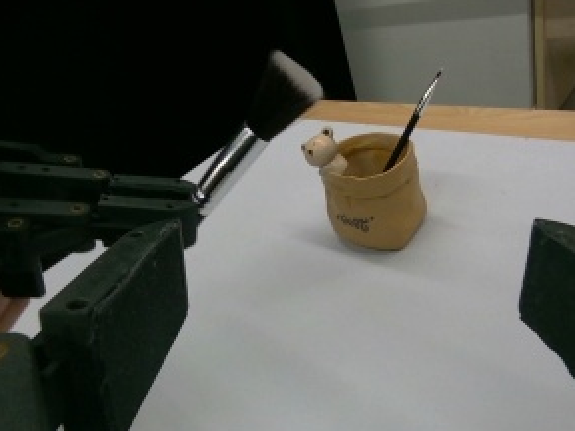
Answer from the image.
> So how far away from us is point <482, 274> in this picture in centimetres? Format: JSON
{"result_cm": 30.7}
> which of point <462, 138> and point <454, 50> does the camera see from farther away
Format: JSON
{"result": "point <454, 50>"}
> Let me know the depth of point <118, 384>. I need it in centimetres. Format: JSON
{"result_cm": 7.2}
> Could you tell me how far apart point <118, 384> and point <484, 220> really are in centimetres? Format: JSON
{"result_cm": 33.9}
> Can you tell if point <190, 242> is closer to the camera than point <484, 220>? Format: JSON
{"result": true}
> How far back from the lens is point <490, 42> in centimetres? Format: JSON
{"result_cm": 135.8}
